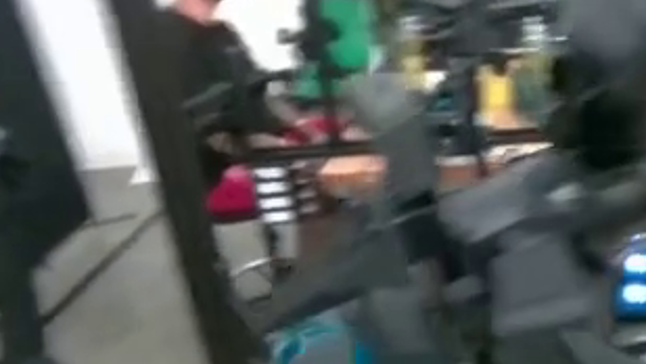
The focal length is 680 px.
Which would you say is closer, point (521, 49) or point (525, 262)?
point (525, 262)

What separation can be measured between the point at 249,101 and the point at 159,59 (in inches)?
51.69

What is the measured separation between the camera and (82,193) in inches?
149.29

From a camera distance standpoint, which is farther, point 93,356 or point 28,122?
point 28,122

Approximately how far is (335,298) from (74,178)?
12.129 feet

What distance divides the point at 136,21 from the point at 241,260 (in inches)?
88.51

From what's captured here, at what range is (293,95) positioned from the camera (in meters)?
2.03

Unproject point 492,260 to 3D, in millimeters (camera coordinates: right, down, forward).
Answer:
(69, 32, 270)

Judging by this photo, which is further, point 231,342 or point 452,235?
point 231,342

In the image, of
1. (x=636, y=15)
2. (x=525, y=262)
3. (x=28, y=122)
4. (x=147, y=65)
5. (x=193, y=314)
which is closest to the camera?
(x=636, y=15)

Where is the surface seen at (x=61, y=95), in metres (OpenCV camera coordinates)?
(-1.318, -0.430, 3.706)

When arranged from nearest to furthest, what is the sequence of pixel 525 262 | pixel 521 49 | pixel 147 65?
pixel 525 262 → pixel 147 65 → pixel 521 49

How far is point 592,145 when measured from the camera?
27.4 cm

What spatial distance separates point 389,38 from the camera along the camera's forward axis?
8.155ft

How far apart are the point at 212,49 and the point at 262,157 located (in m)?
0.32

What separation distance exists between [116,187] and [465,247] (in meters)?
3.92

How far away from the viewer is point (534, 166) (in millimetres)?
288

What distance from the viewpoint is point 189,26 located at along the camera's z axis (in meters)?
1.98

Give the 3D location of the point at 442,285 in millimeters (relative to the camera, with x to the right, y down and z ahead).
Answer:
(52, 45, 290)

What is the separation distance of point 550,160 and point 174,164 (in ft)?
1.28

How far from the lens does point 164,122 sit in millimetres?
595

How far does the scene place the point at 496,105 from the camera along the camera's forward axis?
187.8cm

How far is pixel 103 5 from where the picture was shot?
1.851ft
